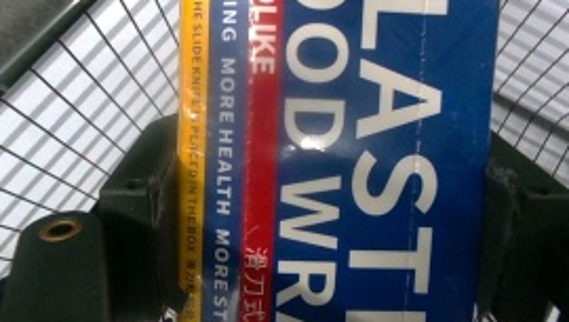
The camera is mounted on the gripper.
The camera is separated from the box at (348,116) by 2.6 inches.
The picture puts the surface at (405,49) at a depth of 2.6 inches.
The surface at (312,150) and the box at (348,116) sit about 0.3 inches from each other.
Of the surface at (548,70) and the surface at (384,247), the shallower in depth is the surface at (384,247).
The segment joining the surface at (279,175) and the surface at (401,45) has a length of 1.0 inches.
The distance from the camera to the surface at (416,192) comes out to 2.7 inches.
